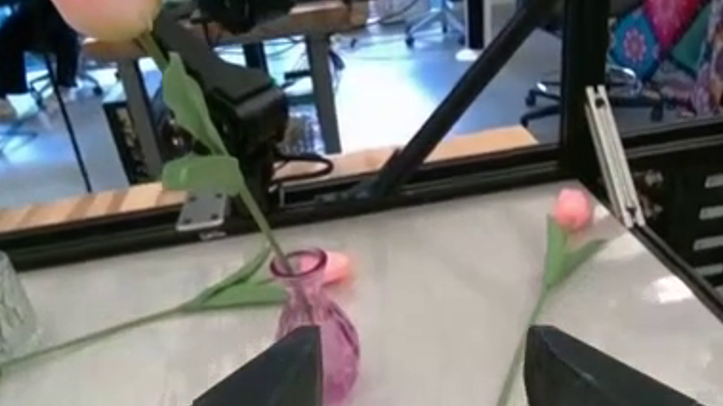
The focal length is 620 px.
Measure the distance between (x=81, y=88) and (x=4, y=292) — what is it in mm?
3865

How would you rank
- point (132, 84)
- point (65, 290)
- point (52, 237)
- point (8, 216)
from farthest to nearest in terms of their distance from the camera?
1. point (132, 84)
2. point (8, 216)
3. point (52, 237)
4. point (65, 290)

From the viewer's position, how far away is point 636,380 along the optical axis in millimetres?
79

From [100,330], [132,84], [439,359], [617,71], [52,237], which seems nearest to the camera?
[439,359]

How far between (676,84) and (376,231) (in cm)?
268.1

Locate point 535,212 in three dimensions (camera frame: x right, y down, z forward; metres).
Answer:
(0.178, 0.010, 0.632)

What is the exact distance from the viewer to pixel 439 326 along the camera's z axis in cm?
49.2

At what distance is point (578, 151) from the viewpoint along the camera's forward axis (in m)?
0.669

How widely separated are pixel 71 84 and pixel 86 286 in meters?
3.607

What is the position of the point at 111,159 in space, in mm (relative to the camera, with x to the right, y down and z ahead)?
(-1271, -219, 3173)

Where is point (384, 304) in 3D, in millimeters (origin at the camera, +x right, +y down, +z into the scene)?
(20, 87, 527)

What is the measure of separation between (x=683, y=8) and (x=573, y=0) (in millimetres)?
2451

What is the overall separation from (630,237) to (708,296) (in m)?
0.103

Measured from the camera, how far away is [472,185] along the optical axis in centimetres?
67.9

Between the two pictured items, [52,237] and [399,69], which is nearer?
[52,237]

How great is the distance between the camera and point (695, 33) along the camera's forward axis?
2.653 meters

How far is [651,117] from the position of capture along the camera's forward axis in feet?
9.211

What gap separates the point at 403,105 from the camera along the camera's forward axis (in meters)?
3.373

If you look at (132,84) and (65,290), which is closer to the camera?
(65,290)

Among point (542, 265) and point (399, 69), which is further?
point (399, 69)

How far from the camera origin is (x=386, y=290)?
544 mm

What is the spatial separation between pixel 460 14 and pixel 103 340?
389.6 cm

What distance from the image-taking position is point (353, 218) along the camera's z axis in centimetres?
67.0
